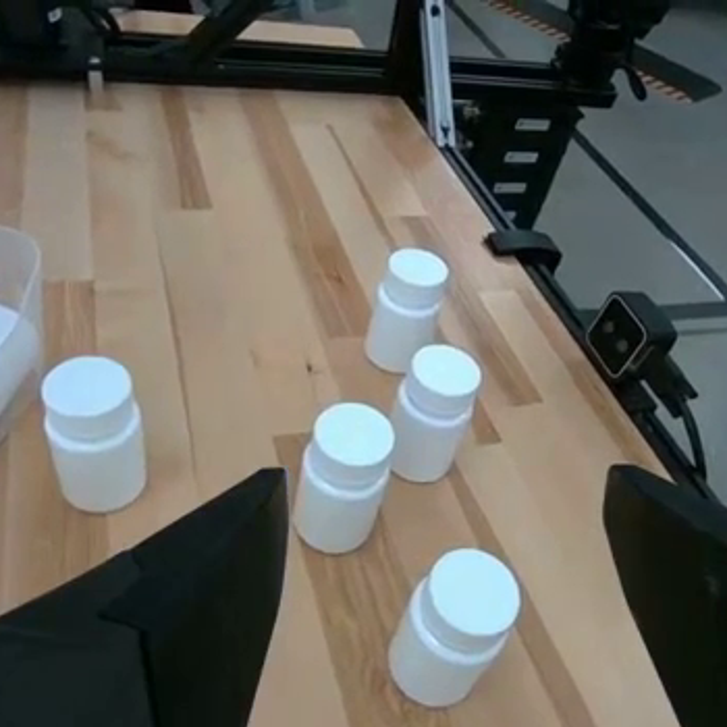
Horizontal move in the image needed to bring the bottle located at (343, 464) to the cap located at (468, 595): right.
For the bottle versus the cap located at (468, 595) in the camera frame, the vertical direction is up.
